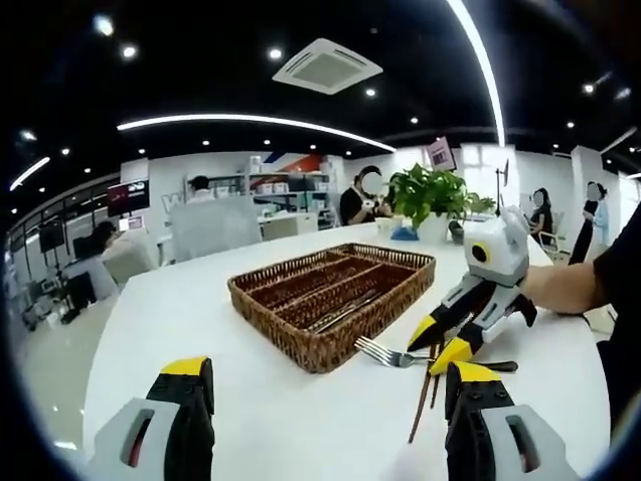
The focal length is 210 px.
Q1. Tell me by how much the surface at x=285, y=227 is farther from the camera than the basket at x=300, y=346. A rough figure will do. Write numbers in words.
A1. Ten feet

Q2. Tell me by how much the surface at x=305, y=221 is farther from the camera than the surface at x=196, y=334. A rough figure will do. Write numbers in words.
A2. Nine feet

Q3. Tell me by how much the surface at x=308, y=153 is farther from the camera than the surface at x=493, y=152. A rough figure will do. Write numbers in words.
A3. Six feet

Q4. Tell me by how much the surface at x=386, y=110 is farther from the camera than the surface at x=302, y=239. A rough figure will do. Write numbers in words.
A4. Seven feet

